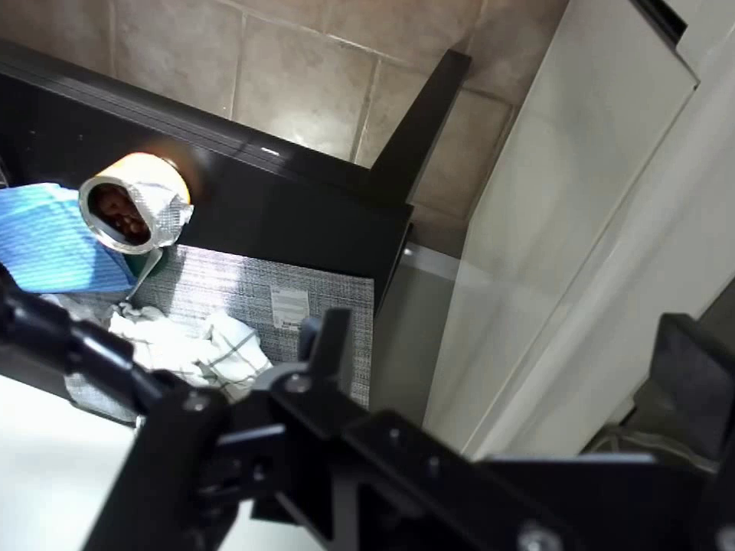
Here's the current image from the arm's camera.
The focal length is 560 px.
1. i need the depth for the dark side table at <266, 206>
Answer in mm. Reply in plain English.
The dark side table at <266, 206> sits 602mm from the camera.
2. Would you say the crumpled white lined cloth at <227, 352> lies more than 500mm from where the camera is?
Yes
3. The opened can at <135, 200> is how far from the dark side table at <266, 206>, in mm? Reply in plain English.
The 3D distance between the dark side table at <266, 206> and the opened can at <135, 200> comes to 127mm.
